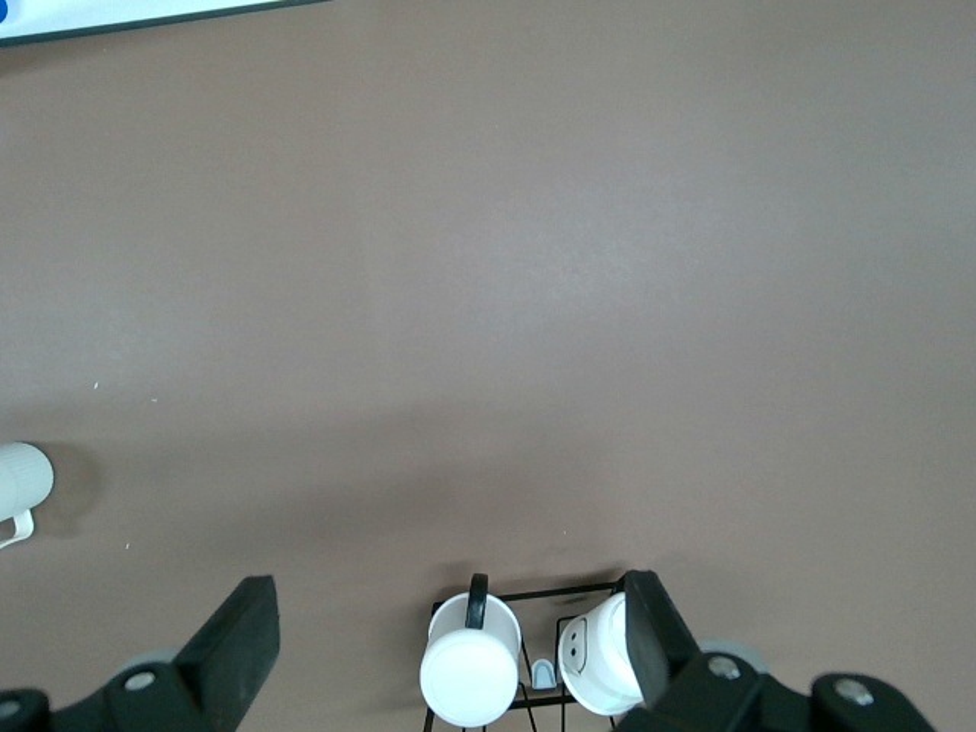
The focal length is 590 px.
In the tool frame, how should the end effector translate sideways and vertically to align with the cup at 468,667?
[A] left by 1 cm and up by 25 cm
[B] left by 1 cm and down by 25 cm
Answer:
[B]
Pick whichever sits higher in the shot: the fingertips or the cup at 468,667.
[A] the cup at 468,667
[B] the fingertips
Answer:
[B]
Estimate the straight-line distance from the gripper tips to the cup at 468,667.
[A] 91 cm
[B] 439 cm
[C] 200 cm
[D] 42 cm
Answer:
[D]
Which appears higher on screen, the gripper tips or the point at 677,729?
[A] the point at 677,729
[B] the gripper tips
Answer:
[B]
